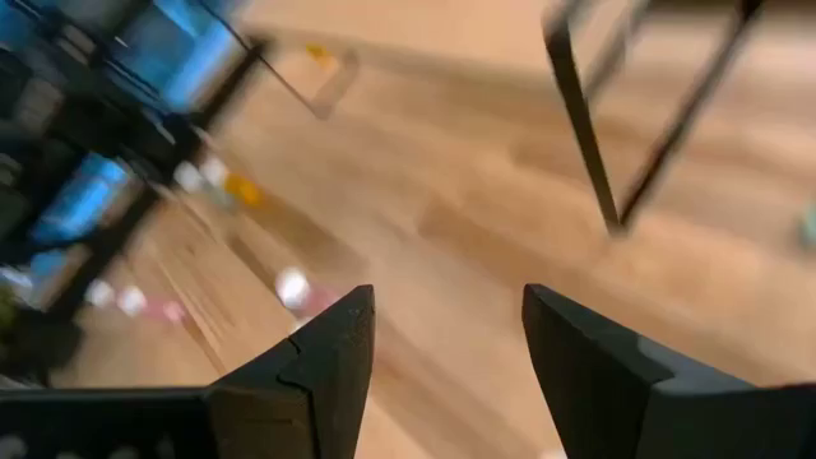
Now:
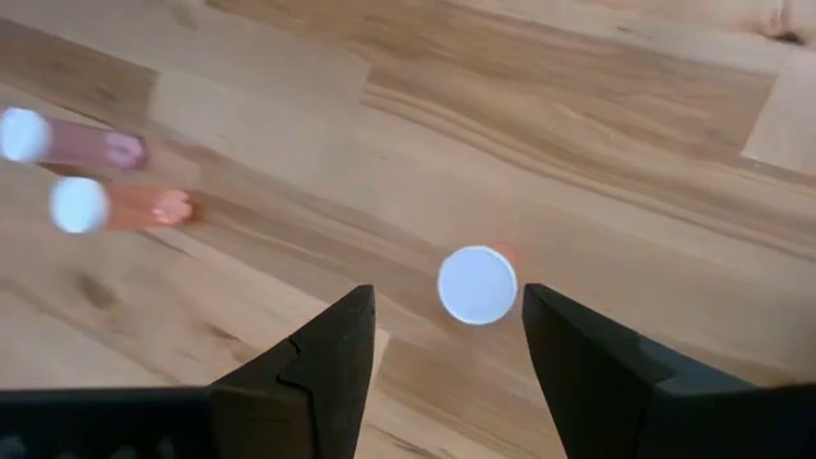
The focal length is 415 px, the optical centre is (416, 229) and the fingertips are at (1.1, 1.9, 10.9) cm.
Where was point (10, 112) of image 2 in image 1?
[287, 269]
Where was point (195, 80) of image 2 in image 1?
[393, 273]
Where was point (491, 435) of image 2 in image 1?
out of view
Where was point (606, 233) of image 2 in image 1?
out of view
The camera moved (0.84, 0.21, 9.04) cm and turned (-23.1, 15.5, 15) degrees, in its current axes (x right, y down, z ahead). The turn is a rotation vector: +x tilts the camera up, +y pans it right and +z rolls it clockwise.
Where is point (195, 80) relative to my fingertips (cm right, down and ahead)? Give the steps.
Same point in image 1: (393, 273)
Lens distortion: small
With the camera's turn undone = (393, 273) rotated by (23.1, -15.5, -15) degrees = (263, 122)
Shift in x = 263 - 195 = 68 px
Pixels from centre = 263 - 416 = -153 px
Depth = (focal length * move right - pixels from centre * move ahead) / shift = (415 * 0.84 - (-153) * 9.04) / 68 = (348.6 - (-1383.12)) / 68 = 1731.72 / 68 = 25.5 cm
Right of the camera: about -13.8 cm
Down from the camera: about -9.2 cm
Offset = (right, down, depth) - fingertips = (-13.8, -9.2, 25.5) - (1.1, 1.9, 10.9) = (-14.9, -11.1, 14.6) cm
Would the fingertips close on that exact spot? no
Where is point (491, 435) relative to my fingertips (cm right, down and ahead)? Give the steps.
Same point in image 1: out of view, so can't triangulate
Depth: about 20.3 cm
Right of the camera = (x - centre x) * depth / focal length = (491 - 416) * 20.3 / 415 = 3.7 cm
Down from the camera = (y - centre y) * depth / focal length = (435 - 229) * 20.3 / 415 = 10.1 cm
Offset = (right, down, depth) - fingertips = (3.7, 10.1, 20.3) - (1.1, 1.9, 10.9) = (2.6, 8.2, 9.4) cm
Would the fingertips close on that exact spot? no
